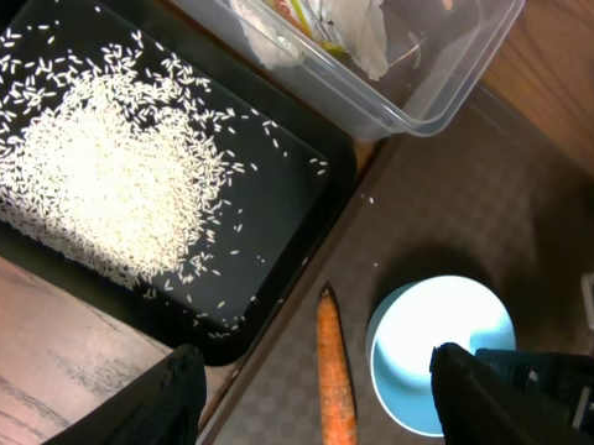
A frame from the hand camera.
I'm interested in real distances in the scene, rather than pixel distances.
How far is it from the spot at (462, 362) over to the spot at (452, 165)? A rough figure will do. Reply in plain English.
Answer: Measured in 3D, the distance from the spot at (462, 362) to the spot at (452, 165) is 299 mm.
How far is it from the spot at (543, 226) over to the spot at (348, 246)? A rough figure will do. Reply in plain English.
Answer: Measured in 3D, the distance from the spot at (543, 226) to the spot at (348, 246) is 193 mm.
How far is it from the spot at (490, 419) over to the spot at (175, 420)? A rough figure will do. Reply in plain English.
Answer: Measured in 3D, the distance from the spot at (490, 419) to the spot at (175, 420) is 58 mm.
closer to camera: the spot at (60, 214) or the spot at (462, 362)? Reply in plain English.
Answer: Out of the spot at (60, 214) and the spot at (462, 362), closest to the camera is the spot at (462, 362).
